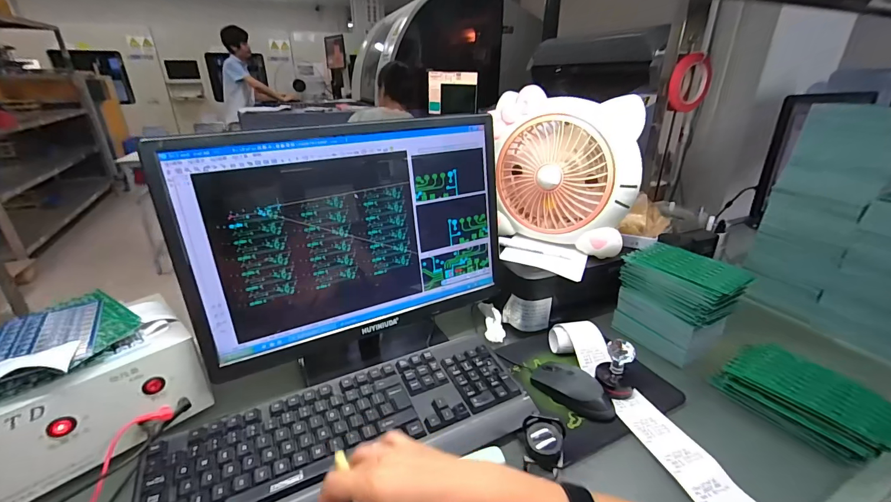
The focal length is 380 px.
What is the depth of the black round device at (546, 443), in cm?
42.4
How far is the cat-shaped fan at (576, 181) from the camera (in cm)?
64.2
